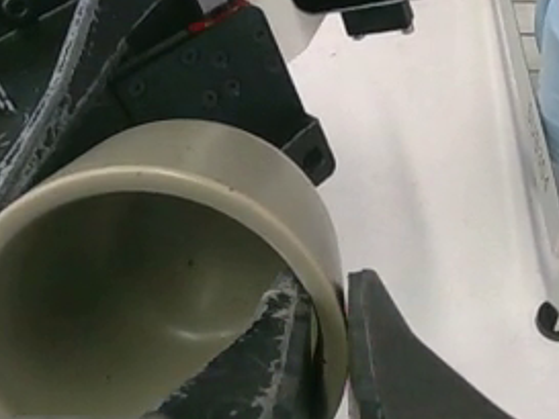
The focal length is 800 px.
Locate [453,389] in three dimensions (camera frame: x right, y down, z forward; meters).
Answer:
(0.020, 0.020, 0.089)

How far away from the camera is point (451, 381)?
3.58 inches

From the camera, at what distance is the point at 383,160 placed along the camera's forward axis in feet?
1.692

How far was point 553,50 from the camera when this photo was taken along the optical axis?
39.1cm

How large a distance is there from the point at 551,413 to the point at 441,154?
0.185 meters

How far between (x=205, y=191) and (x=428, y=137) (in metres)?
0.416

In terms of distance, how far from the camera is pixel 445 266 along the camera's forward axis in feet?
1.509

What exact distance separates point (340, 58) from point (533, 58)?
138 mm

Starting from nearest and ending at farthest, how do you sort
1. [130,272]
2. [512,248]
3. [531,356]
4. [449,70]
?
[130,272]
[531,356]
[512,248]
[449,70]

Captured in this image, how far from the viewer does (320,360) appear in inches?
5.07

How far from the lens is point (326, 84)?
563 mm

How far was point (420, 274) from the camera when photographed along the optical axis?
458 millimetres

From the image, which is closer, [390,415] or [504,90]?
[390,415]

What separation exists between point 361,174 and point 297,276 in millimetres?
384

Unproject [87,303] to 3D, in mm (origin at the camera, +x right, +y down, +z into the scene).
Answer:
(-40, 19, 170)

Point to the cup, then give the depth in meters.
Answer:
(121, 289), 0.177 meters

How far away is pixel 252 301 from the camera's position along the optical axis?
17.8 centimetres

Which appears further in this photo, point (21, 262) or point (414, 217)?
point (414, 217)
